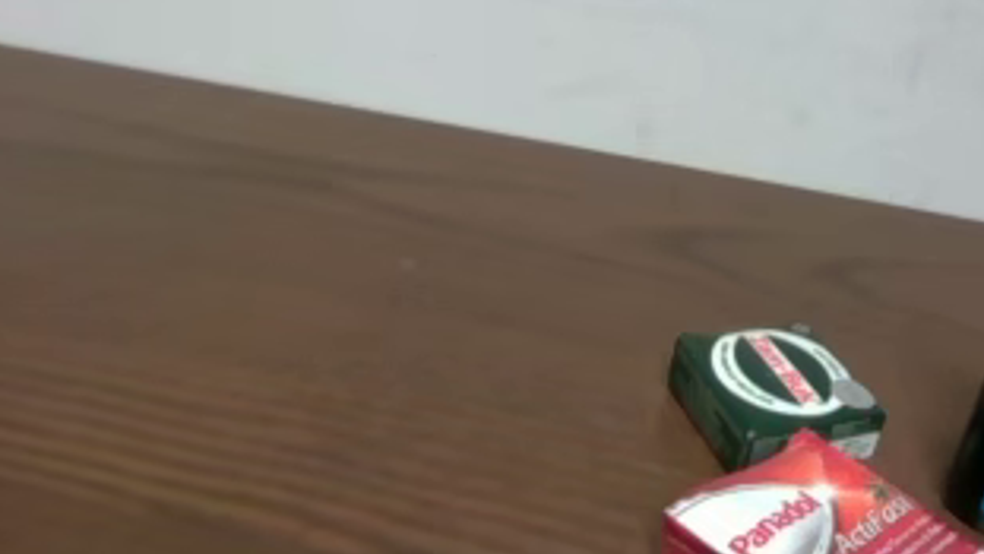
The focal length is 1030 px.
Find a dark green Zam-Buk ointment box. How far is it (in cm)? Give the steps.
Pixel: (767, 387)
Edge pixels: (682, 403), (872, 393)
Apparent size = √((872 − 682)² + (403 − 393)²) = 190 px
Actual size ≈ 7.3 cm
Distance from the camera = focal length × actual size / apparent size = 1030 × 7.3 / 190 = 39.6 cm
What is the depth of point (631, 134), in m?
0.610
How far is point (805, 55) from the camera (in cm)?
57.1
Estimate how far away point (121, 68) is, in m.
0.631
